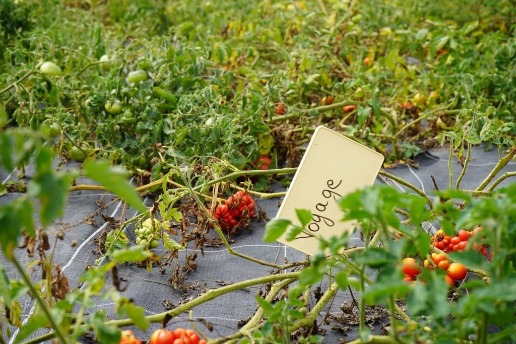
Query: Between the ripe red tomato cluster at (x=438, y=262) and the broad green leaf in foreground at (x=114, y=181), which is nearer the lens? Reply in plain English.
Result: Of the broad green leaf in foreground at (x=114, y=181) and the ripe red tomato cluster at (x=438, y=262), the camera is closer to the broad green leaf in foreground.
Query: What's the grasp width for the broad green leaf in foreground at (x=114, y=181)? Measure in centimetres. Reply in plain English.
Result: The broad green leaf in foreground at (x=114, y=181) is approximately 2.5 cm in width.
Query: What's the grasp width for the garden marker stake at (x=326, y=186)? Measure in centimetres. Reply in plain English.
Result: To grasp the garden marker stake at (x=326, y=186), the gripper must open about 11.6 cm.
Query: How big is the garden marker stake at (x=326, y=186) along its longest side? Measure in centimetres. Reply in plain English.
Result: The estimated length of the garden marker stake at (x=326, y=186) is 18.6 cm.
